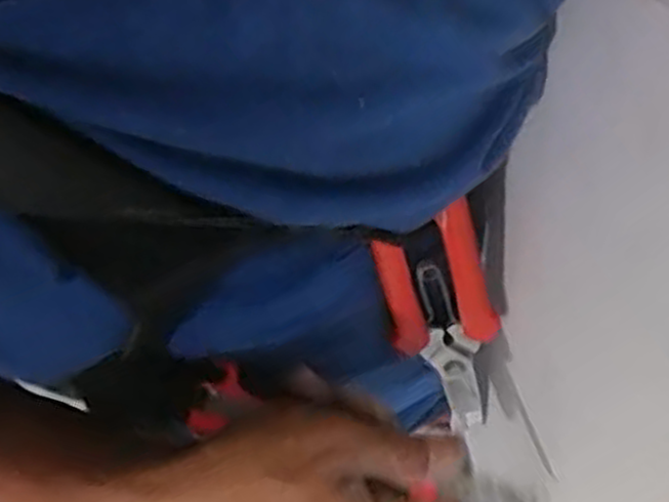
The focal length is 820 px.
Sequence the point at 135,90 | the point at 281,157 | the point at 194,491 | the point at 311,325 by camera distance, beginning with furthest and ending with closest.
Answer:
1. the point at 311,325
2. the point at 194,491
3. the point at 281,157
4. the point at 135,90

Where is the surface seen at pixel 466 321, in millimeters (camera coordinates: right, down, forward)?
(66, 35, 410)

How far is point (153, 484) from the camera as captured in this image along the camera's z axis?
1.123 ft

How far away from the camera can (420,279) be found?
1.309ft

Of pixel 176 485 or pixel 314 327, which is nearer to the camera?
pixel 176 485

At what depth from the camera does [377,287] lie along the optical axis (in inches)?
15.52

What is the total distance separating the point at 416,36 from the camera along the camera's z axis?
25.3 cm

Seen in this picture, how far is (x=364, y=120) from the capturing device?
27.2cm

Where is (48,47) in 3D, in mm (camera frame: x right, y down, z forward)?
(-77, -55, 224)

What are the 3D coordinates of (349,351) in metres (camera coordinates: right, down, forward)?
(0.008, 0.050, 0.408)

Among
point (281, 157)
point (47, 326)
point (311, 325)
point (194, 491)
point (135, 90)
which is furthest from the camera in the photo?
point (311, 325)

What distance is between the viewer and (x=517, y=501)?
1.232 feet

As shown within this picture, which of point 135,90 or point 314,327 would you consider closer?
point 135,90

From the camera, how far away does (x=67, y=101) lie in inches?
9.27

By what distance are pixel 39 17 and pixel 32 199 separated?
0.175 ft

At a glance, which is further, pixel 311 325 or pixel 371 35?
pixel 311 325

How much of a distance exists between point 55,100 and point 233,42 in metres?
0.053

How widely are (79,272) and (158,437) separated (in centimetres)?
14.7

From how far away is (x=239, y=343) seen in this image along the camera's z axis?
1.293 ft

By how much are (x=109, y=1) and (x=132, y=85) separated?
2.5 centimetres

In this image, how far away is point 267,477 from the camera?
33.8 centimetres

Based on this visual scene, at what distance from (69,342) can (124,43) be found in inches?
5.21

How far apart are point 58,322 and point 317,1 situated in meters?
0.153
